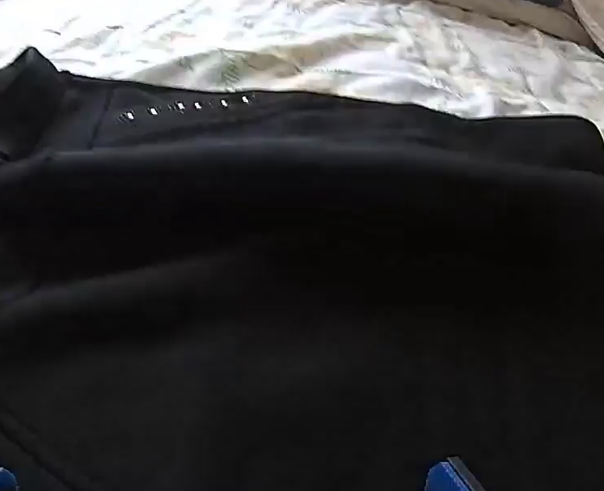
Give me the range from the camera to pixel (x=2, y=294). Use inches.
6.7 in.
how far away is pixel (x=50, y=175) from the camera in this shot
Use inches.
7.8 in.
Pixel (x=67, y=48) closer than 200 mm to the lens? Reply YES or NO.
NO.
